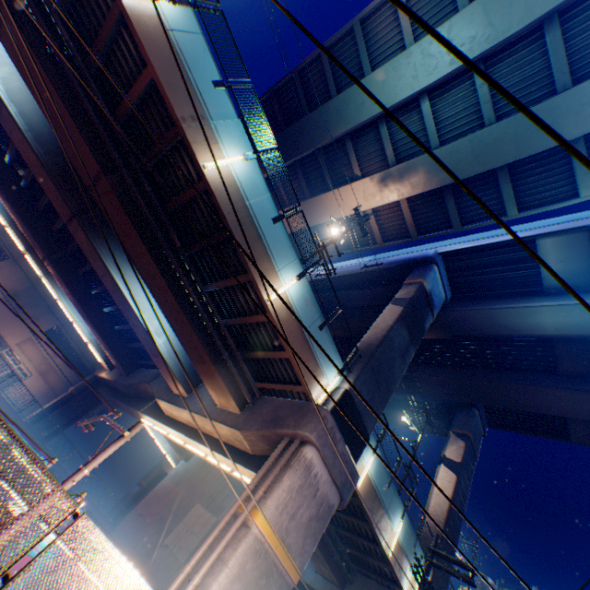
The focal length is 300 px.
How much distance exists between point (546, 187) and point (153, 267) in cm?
2090

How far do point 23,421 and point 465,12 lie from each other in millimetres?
36205

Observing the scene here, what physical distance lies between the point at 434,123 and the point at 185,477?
3361cm

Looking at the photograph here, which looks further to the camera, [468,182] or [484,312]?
[484,312]

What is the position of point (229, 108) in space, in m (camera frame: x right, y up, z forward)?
(-2.38, 6.74, 10.66)

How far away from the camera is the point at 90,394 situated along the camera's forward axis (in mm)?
31453

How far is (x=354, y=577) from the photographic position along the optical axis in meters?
18.0

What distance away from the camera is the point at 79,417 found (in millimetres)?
30922

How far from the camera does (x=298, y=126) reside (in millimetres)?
21719

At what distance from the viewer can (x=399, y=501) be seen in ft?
54.4

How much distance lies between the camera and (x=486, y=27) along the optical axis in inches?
544

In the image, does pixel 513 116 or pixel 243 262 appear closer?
pixel 243 262

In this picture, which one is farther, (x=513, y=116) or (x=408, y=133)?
(x=513, y=116)

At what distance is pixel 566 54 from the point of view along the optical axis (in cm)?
1376

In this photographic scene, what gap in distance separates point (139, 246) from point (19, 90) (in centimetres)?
982

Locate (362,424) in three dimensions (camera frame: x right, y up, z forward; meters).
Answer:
(3.10, -5.92, 13.48)

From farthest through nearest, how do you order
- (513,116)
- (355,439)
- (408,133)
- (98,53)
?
(513,116)
(355,439)
(98,53)
(408,133)

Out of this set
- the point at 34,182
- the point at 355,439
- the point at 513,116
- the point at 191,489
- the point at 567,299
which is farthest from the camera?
the point at 191,489

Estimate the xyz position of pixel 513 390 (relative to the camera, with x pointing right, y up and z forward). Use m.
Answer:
(16.90, -7.36, 22.77)

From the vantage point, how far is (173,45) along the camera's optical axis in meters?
9.38

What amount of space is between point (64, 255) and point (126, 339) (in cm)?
813

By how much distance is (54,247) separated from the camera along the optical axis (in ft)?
74.4

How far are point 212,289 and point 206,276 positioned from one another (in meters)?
0.69
